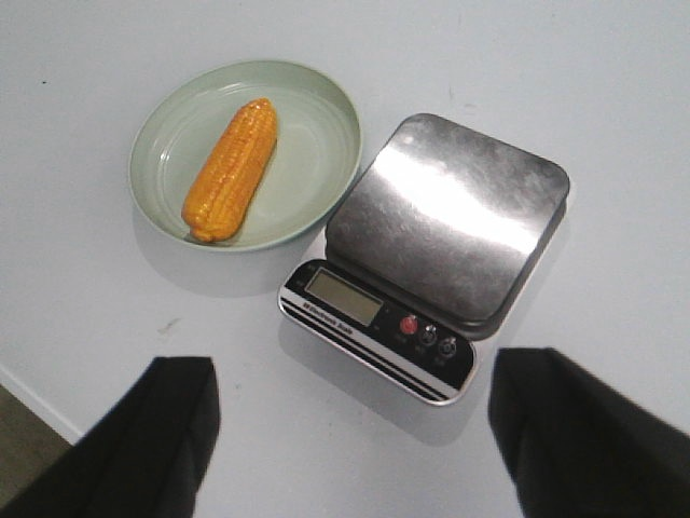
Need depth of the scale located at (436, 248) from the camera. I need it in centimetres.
I'd say 36.8cm.
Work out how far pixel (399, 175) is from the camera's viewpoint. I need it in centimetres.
About 39.9cm from the camera.
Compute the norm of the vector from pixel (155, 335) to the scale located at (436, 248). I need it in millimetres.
Looks like 219mm.
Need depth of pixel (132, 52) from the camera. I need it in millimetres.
That's 560mm.
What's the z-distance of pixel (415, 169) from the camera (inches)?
That's 15.8in.
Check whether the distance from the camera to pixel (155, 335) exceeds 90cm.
No
